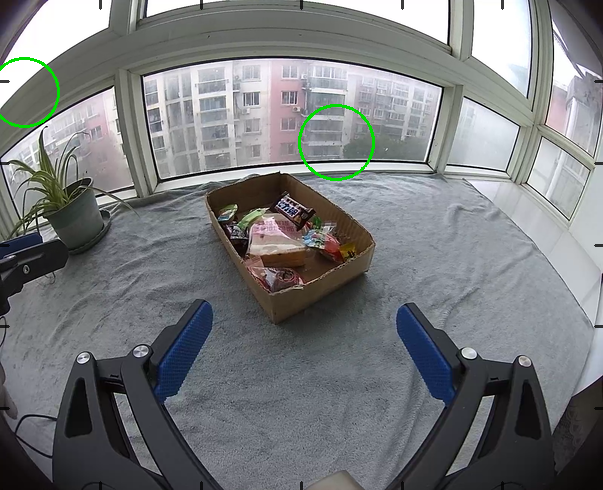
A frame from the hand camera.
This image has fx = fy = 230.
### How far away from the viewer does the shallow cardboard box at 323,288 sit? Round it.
0.27 m.

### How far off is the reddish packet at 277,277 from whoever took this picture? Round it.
0.27 m.

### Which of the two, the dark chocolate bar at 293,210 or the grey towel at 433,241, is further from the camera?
The grey towel.

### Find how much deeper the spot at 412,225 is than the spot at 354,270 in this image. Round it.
0.15 m.

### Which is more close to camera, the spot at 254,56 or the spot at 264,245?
The spot at 264,245.

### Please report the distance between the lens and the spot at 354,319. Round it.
0.28 m.

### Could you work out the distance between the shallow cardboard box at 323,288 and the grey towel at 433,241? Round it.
0.27 m.

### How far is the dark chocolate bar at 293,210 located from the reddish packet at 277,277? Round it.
0.11 m.

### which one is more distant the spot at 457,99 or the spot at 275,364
The spot at 457,99.

